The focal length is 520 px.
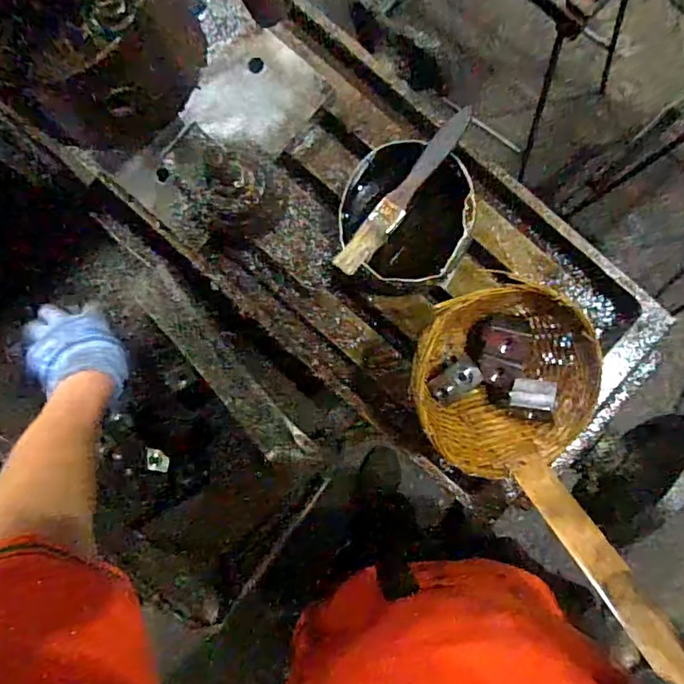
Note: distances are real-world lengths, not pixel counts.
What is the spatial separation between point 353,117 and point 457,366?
23.0 centimetres

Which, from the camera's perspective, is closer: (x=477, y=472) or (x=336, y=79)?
(x=477, y=472)

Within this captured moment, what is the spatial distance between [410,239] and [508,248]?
8.3 cm

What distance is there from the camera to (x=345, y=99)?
453 mm

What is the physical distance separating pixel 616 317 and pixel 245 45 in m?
0.394

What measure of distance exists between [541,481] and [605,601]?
0.083 m

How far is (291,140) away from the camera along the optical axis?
1.477 feet

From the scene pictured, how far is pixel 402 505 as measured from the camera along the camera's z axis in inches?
17.23

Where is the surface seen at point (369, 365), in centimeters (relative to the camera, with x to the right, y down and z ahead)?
(2.5, 2.1, 44.2)

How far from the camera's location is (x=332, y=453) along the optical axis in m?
0.449

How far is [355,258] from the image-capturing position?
0.388 m

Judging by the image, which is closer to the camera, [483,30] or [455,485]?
[455,485]

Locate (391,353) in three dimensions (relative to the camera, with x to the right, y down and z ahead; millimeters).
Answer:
(43, 11, 440)

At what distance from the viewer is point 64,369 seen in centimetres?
49.9

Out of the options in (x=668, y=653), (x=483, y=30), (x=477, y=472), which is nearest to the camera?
(x=668, y=653)

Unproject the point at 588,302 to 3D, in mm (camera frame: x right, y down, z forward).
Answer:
(220, -35, 453)

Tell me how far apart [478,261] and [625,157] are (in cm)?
82.2

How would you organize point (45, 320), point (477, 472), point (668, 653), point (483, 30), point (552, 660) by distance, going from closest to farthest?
point (668, 653) → point (552, 660) → point (477, 472) → point (45, 320) → point (483, 30)

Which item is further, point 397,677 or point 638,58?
point 638,58

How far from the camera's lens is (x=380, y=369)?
1.448 feet

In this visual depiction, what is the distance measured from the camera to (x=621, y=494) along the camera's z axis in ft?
1.459

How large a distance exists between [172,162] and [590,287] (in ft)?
1.214

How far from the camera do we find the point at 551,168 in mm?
1179
